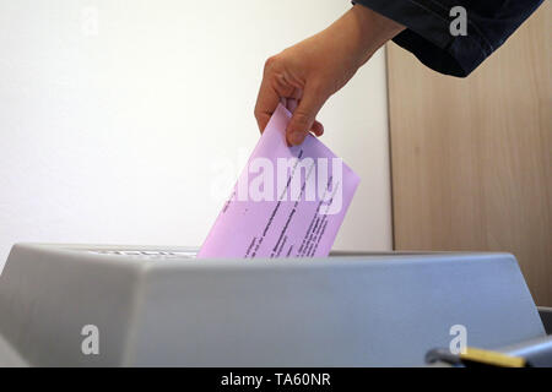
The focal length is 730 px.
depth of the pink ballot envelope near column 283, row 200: 73.8 centimetres
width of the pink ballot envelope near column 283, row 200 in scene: 12.4 centimetres
